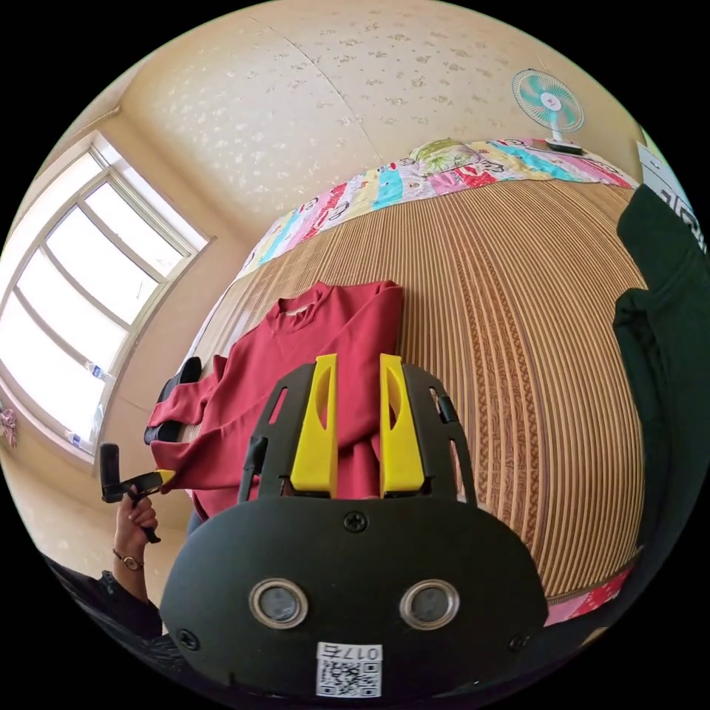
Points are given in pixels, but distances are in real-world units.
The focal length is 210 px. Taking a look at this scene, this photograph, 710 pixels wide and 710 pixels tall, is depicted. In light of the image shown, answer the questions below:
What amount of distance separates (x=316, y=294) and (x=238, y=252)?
176.9 centimetres

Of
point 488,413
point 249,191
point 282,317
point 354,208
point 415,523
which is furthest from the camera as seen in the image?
point 249,191

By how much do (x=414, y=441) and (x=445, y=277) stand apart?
1.153 ft

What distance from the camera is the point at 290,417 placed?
80mm

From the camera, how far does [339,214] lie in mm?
789

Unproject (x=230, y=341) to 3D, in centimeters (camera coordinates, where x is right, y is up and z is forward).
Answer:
(-43.4, 7.1, 65.3)

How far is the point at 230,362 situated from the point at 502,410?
59.3cm

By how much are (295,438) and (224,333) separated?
2.744 ft

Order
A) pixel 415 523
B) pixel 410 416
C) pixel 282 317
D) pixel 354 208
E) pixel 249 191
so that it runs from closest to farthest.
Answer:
pixel 415 523, pixel 410 416, pixel 282 317, pixel 354 208, pixel 249 191

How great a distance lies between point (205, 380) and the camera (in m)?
0.562

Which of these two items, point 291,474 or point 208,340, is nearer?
point 291,474

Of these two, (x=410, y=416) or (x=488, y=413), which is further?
(x=488, y=413)

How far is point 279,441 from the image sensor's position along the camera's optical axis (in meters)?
0.072

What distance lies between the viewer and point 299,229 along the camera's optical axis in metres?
0.971

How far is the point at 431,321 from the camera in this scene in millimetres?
306

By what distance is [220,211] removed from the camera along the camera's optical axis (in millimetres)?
1406

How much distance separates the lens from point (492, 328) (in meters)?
0.249

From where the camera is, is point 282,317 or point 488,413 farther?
point 282,317

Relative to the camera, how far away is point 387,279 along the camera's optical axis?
408mm

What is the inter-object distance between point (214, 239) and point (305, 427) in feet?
7.108

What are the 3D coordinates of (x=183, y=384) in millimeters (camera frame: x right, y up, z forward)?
(-578, -76, 560)

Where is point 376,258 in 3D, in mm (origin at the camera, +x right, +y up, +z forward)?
(57, 250, 466)

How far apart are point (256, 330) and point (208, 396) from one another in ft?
0.755
